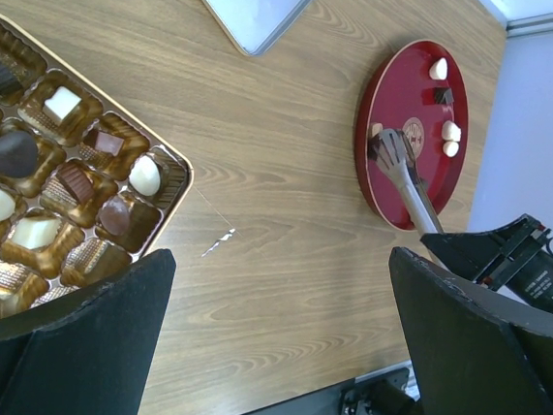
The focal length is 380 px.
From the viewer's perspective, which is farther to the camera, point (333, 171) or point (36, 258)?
point (333, 171)

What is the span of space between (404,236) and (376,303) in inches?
5.01

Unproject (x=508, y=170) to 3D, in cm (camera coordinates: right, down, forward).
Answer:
(51.4, -8.2, 82.0)

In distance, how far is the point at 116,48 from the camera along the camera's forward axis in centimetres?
32.8

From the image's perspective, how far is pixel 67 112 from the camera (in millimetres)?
280

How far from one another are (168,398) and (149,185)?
24.5 cm

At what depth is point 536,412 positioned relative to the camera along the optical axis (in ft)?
0.214

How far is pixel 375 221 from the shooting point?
60.2cm

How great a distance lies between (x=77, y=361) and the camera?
0.081 metres

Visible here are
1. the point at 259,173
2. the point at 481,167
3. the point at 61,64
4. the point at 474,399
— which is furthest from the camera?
the point at 481,167

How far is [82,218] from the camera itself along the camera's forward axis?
0.308 m

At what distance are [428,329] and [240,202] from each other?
1.114 feet

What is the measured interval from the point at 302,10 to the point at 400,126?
25.3 centimetres

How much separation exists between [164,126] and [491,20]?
0.722 metres

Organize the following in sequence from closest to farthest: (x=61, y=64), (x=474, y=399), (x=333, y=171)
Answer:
1. (x=474, y=399)
2. (x=61, y=64)
3. (x=333, y=171)

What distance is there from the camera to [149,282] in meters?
0.123

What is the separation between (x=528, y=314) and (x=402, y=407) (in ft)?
2.096

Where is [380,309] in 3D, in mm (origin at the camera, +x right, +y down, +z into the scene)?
(181, 179, 656)

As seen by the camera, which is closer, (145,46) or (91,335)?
(91,335)

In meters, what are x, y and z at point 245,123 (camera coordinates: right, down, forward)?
(-0.034, -0.093, 0.422)

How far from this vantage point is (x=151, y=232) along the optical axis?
32.1 cm

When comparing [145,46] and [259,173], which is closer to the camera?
[145,46]

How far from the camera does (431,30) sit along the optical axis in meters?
0.616
